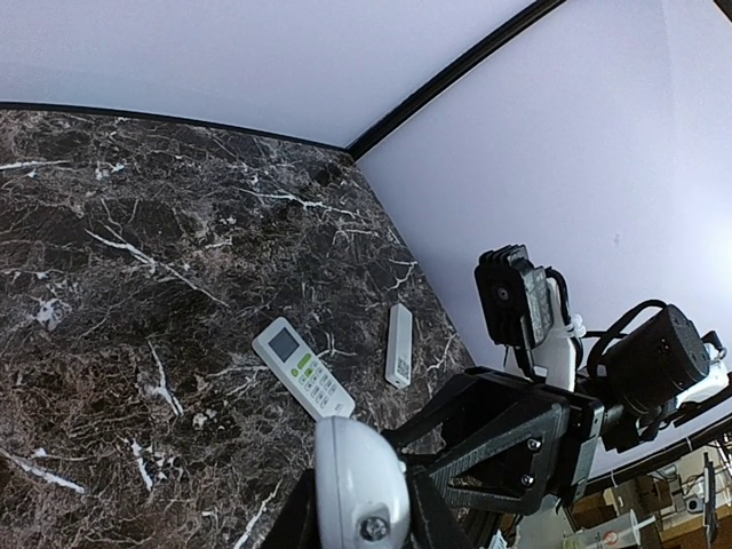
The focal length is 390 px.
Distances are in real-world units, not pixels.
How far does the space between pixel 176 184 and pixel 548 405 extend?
43.9 centimetres

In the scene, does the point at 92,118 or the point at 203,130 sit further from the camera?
the point at 203,130

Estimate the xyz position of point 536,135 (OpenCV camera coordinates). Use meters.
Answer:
(0.384, -0.298, 0.738)

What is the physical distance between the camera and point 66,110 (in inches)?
13.37

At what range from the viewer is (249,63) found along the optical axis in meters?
0.499

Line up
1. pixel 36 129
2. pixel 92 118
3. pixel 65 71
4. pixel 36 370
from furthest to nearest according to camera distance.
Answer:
1. pixel 92 118
2. pixel 65 71
3. pixel 36 129
4. pixel 36 370

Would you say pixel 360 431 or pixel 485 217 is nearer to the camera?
pixel 360 431

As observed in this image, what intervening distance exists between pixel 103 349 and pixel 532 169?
0.807 metres

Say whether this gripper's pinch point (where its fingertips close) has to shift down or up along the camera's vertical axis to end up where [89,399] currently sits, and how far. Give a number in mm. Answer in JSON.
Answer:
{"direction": "down", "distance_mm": 41}

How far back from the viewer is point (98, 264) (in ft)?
1.004

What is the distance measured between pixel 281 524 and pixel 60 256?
0.329 metres

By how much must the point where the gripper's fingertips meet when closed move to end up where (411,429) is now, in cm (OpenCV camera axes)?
(2.6, 2.6, 10.1)

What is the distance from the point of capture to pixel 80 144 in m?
0.340

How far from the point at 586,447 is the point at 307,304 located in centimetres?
38.3

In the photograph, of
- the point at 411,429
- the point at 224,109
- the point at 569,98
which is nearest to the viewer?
the point at 411,429

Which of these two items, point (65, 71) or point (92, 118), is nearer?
point (65, 71)

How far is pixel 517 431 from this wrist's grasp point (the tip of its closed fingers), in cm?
10.7

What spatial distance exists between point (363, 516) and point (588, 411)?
161 mm

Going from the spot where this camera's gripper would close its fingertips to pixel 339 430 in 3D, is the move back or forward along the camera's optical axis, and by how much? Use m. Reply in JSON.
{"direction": "back", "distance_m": 0.018}

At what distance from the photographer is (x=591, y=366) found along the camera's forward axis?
0.235 m

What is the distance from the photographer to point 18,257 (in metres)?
0.243

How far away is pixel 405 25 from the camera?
591mm

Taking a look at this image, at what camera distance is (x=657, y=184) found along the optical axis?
0.618 metres

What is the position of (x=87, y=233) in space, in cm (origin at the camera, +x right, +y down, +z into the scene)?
(-25.3, -4.0, 30.9)

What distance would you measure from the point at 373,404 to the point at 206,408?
0.782 ft

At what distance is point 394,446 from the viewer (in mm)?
186

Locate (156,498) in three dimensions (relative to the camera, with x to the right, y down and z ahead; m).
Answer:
(-0.155, 0.171, 0.243)
